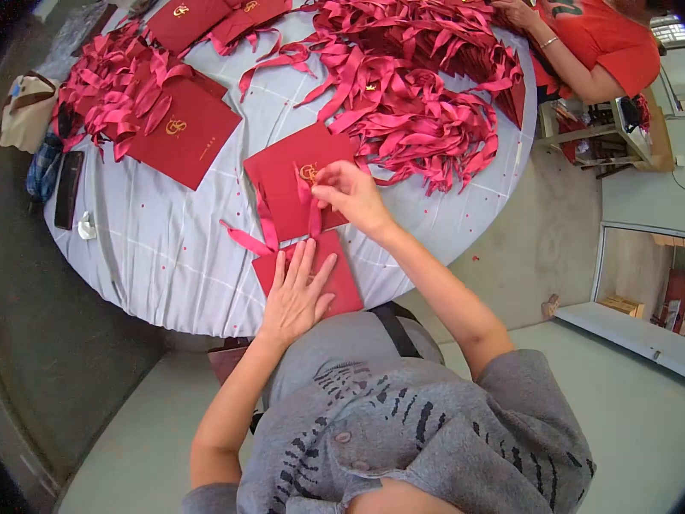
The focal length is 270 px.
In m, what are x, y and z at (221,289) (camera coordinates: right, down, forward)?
(-0.197, 0.052, 0.397)

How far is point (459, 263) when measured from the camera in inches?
53.09

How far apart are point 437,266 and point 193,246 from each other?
36.7 cm

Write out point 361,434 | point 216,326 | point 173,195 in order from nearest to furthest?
point 361,434 < point 173,195 < point 216,326

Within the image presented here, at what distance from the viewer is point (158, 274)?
37.3 centimetres

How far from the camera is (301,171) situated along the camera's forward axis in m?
0.371

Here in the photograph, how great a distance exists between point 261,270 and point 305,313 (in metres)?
0.095

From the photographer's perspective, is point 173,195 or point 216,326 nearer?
point 173,195

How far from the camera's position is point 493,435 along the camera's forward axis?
15.4 centimetres

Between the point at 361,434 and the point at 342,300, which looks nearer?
the point at 361,434

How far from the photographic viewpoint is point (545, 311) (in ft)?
5.172

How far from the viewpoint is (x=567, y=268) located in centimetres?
148.9

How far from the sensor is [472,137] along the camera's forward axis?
0.423m

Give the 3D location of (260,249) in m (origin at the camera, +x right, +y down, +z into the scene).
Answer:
(-0.128, -0.013, 0.398)

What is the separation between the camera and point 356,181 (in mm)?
324

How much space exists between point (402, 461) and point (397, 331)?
0.224m

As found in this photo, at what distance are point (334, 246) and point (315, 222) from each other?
4.8 centimetres

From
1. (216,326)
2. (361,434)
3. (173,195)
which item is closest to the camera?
(361,434)

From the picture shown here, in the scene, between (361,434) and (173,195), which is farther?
(173,195)

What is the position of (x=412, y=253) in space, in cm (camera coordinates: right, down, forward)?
(8.5, -0.4, 31.4)

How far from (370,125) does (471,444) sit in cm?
41.8

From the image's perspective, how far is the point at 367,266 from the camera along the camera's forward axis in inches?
17.02

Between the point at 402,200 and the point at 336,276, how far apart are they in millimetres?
167
